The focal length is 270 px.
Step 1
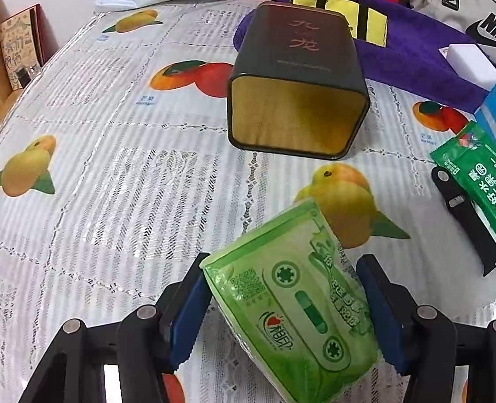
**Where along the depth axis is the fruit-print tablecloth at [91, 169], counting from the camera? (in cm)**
17.3 cm

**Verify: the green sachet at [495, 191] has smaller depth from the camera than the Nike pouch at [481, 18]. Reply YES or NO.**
YES

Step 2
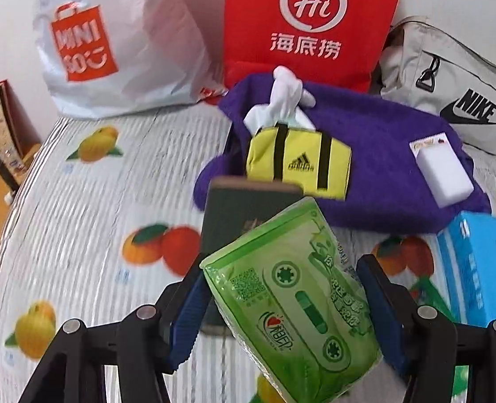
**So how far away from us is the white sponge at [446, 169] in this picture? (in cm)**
27.6 cm

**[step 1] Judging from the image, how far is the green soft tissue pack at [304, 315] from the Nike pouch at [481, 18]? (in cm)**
52.8 cm

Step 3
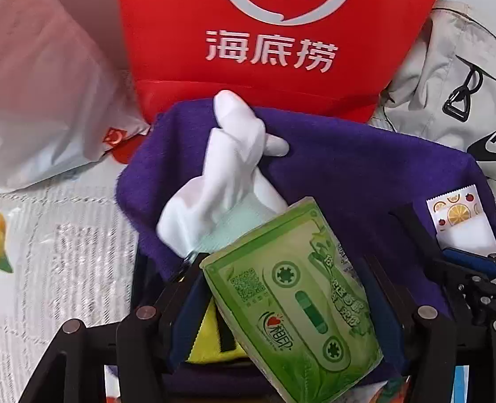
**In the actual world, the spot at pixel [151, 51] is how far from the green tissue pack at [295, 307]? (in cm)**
19.6 cm

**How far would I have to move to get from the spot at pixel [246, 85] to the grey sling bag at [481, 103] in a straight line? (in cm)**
25.0 cm

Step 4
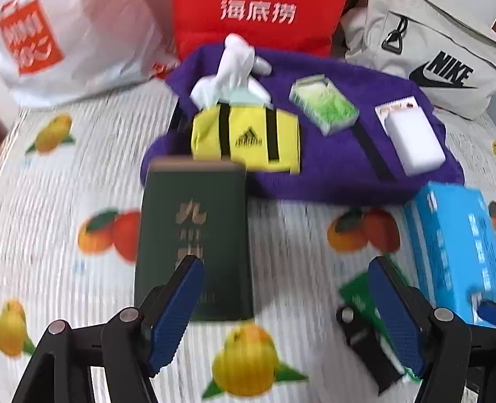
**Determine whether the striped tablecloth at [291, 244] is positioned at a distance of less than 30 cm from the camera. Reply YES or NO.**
YES

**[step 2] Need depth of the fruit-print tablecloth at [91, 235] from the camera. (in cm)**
25.2 cm

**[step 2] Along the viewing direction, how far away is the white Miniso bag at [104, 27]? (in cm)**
21.5 cm

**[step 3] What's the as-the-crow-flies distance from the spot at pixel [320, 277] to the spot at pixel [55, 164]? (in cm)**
21.3 cm

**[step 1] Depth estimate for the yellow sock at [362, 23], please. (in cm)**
22.4 cm

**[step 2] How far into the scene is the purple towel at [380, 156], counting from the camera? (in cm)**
32.9 cm

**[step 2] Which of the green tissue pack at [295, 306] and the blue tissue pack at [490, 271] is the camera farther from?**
The blue tissue pack

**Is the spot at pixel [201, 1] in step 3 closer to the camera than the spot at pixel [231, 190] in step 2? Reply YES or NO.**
YES

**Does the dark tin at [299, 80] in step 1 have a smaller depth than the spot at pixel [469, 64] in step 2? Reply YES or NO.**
YES

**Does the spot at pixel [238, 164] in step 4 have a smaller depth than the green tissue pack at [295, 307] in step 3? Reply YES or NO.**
NO

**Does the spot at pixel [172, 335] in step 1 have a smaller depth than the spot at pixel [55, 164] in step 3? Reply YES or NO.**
YES

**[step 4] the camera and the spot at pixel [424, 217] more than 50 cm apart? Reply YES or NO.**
NO

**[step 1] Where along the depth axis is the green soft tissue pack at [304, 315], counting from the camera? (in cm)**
8.8 cm

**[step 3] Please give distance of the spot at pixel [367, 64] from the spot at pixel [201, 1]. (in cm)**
13.5 cm

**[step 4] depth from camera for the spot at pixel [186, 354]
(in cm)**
19.4 cm

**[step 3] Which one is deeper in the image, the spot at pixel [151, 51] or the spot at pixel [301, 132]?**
The spot at pixel [301, 132]

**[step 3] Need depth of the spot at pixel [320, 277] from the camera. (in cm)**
9.3 cm

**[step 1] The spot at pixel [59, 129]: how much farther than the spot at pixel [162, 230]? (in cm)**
4.1 cm

